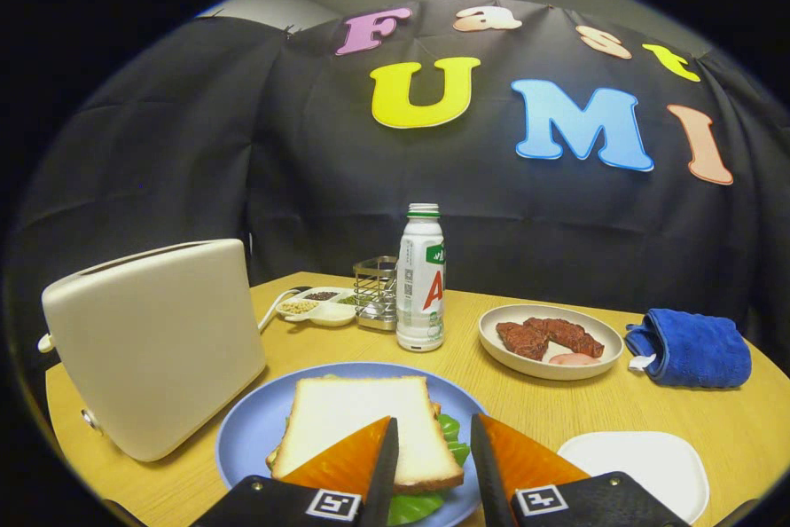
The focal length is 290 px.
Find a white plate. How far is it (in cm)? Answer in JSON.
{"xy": [510, 313], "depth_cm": 45.7}
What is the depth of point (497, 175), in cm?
61.1
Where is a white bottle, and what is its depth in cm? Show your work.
Pixel: (423, 238)
Endpoints: (396, 277), (443, 277)
Size in the image = 443 - 396 = 47 px
Physical size ≈ 5.7 cm
Depth = focal length * physical size / size in the image = 290 * 5.7 / 47 = 35.2 cm
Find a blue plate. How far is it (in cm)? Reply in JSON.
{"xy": [249, 435], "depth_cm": 16.2}
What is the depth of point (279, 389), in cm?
22.0
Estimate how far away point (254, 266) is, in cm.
85.6
